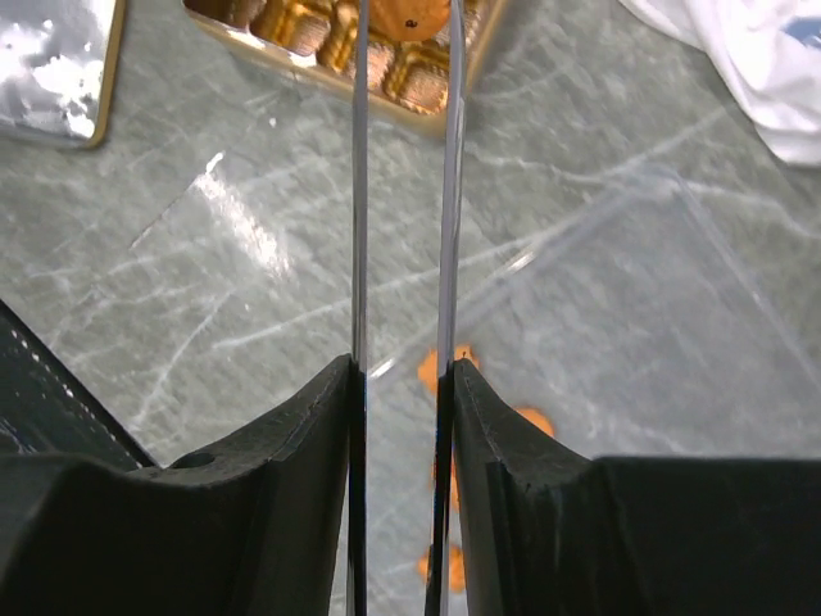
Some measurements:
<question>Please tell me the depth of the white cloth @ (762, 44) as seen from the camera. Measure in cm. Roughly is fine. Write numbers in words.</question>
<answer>Thirty-one centimetres.</answer>
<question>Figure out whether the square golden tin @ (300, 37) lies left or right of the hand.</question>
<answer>Left.</answer>
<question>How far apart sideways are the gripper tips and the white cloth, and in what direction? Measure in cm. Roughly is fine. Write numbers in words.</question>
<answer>Twenty-two centimetres right.</answer>
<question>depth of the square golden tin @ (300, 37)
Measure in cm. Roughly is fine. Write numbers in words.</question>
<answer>Thirty-four centimetres.</answer>
